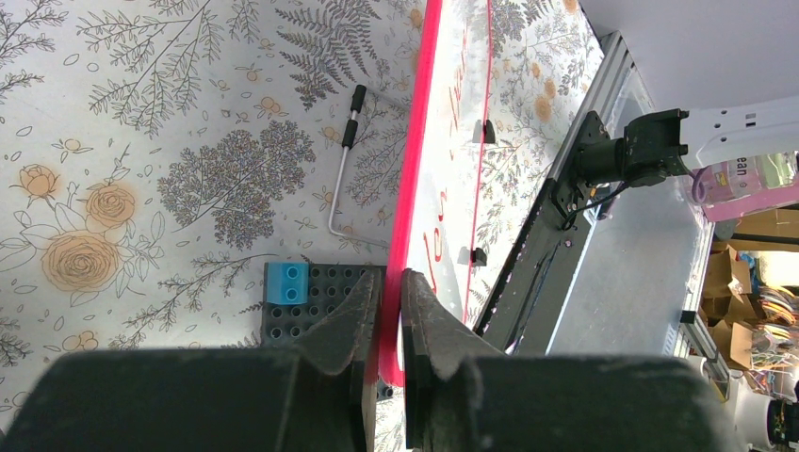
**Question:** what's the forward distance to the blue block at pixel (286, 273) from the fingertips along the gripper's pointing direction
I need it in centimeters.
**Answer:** 9.4

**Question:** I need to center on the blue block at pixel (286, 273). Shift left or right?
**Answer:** left

